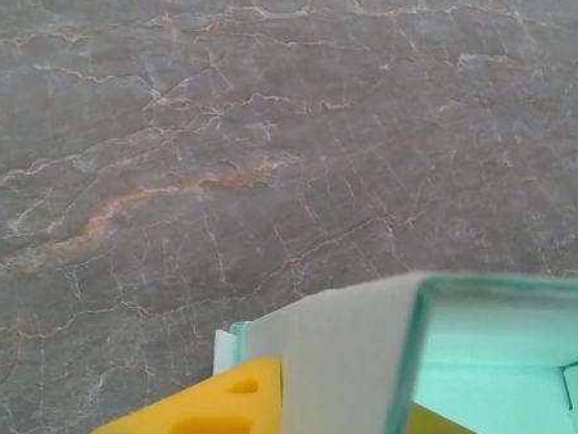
Prompt: distance from camera to pixel (25, 365)? Tell me briefly.
Response: Pixel (25, 365) lies at roughly 17.9 cm from the camera.

Prompt: distance from camera to pixel (514, 197)? Tell me briefly.
Response: Pixel (514, 197) lies at roughly 26.0 cm from the camera.

Prompt: distance from camera to pixel (45, 306)? Tell me briefly.
Response: Pixel (45, 306) lies at roughly 18.9 cm from the camera.

Prompt: distance from camera to pixel (519, 4)? Tell me briefly.
Response: Pixel (519, 4) lies at roughly 32.5 cm from the camera.

Prompt: distance from camera to pixel (501, 50)? Tell me briefly.
Response: Pixel (501, 50) lies at roughly 30.3 cm from the camera.

Prompt: distance from camera to pixel (528, 5)? Tell me briefly.
Response: Pixel (528, 5) lies at roughly 32.6 cm from the camera.

Prompt: How far away from the viewer does pixel (289, 373) sit? Tell me briefly.
Response: Measured from the camera, pixel (289, 373) is 8.4 cm away.

Prompt: What is the distance between pixel (501, 50) and pixel (45, 306), measured point to point? Tell me briefly.
Response: The distance of pixel (501, 50) from pixel (45, 306) is about 28.1 cm.

